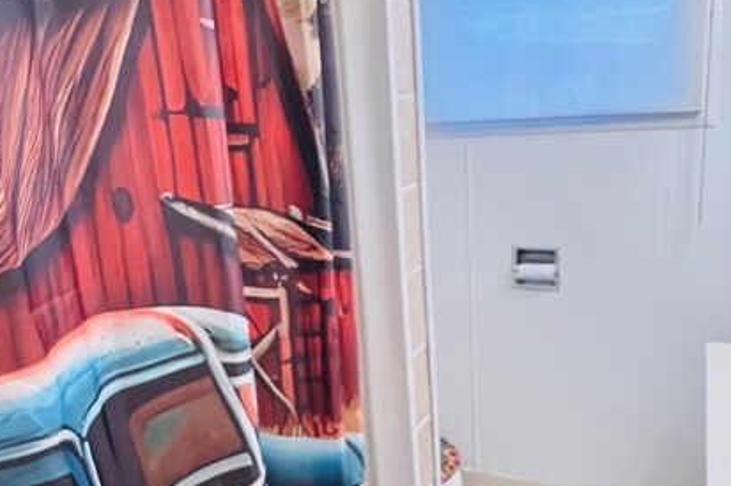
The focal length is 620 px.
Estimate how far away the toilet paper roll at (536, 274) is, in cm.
212.6
